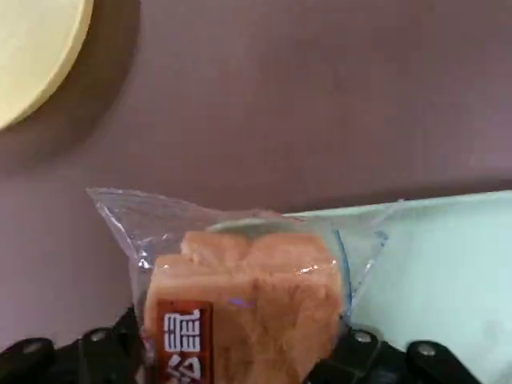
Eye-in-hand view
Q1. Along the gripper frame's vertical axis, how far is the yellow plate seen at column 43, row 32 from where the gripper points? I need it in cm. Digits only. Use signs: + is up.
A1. 13.2

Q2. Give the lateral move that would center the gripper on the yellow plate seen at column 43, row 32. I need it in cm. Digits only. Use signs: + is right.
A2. -9.8

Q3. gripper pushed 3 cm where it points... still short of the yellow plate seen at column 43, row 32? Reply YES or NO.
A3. NO.

